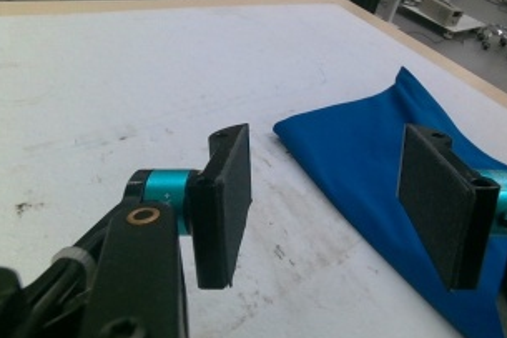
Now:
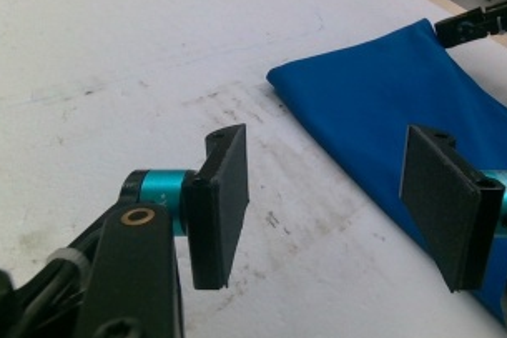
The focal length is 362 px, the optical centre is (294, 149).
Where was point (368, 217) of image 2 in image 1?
[363, 252]
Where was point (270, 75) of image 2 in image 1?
[277, 125]
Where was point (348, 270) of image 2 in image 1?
[344, 298]
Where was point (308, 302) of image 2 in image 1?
[309, 325]
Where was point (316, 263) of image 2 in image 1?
[317, 292]
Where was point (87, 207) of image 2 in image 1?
hidden
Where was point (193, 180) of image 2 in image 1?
on the gripper
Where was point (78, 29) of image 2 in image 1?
[114, 82]
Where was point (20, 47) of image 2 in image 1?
[66, 98]
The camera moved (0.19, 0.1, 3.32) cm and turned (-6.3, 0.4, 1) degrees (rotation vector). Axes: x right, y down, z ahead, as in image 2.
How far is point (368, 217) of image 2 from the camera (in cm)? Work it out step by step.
In image 1: (363, 252)
Lens distortion: small
Corrected for the turn = (363, 252) rotated by (6.3, -0.4, -1) degrees = (360, 209)
Shift in x = 360 − 368 = -8 px, too small to triangulate
Depth ≈ 20.4 cm
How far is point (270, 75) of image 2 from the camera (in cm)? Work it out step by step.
In image 1: (277, 125)
Lens distortion: small
Corrected for the turn = (277, 125) rotated by (6.3, -0.4, -1) degrees = (273, 85)
Shift in y = 85 − 75 = 10 px
Pixels from centre = 85 − 149 = -64 px
Depth = (focal length × move down − pixels from centre × move ahead) / shift = (362 × 0.1 − (-64) × 3.32) / 10 = (36.2 − (-212.48)) / 10 = 248.68 / 10 = 24.9 cm
